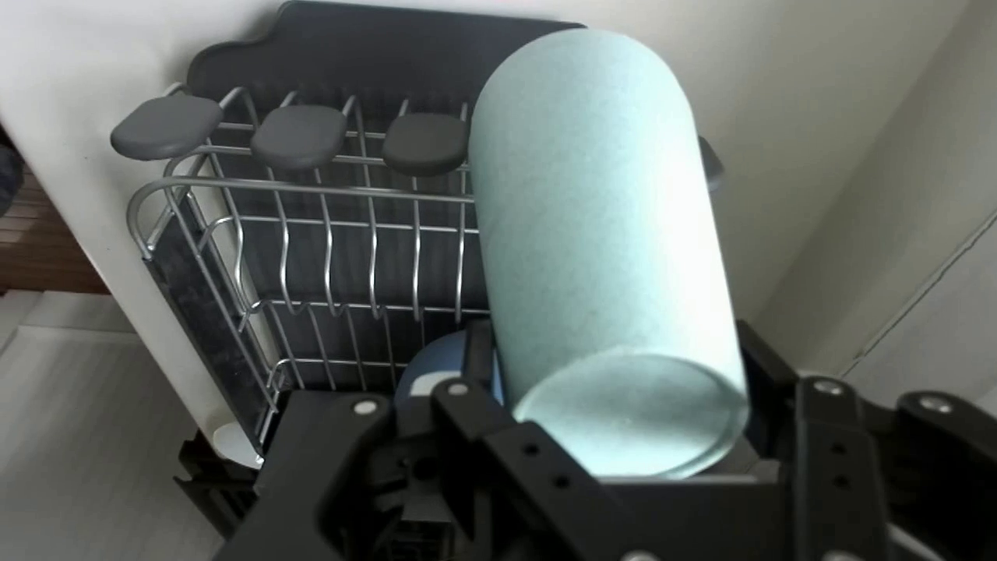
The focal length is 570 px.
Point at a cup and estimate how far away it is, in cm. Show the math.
Location: (593, 203)
Endpoints: (485, 279), (717, 237)
Span in the image = sqrt((717 - 485)**2 + (279 - 237)**2) = 236 px
True span ~ 6.3 cm
Depth = focal length * true span / span in the image = 570 * 6.3 / 236 = 15.2 cm
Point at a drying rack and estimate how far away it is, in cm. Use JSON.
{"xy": [405, 47], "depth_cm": 33.6}
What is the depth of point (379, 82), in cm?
34.3
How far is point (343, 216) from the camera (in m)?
0.404
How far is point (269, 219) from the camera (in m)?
0.398
